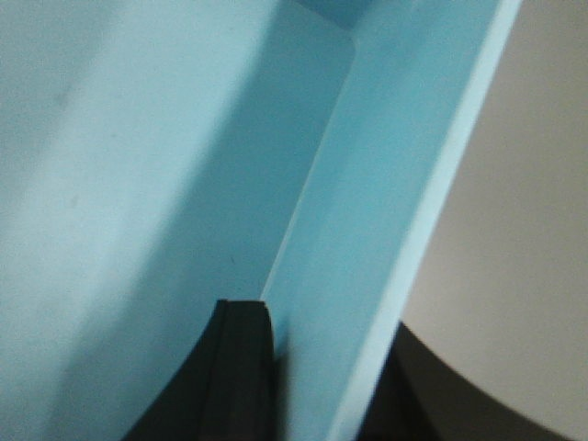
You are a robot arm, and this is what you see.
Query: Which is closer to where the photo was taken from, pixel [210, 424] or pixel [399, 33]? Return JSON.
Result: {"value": "pixel [210, 424]"}
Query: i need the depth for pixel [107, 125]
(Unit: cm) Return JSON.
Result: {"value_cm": 18.5}
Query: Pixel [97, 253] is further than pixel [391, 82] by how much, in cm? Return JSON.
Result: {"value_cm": 3.7}
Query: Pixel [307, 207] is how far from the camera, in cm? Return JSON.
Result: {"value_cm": 18.5}
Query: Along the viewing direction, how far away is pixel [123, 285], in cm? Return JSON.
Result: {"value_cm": 18.2}
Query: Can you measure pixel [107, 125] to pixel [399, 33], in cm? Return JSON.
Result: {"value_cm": 11.9}
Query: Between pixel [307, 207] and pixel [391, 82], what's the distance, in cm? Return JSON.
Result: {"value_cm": 6.2}
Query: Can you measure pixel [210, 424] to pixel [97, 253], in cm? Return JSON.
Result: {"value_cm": 13.2}
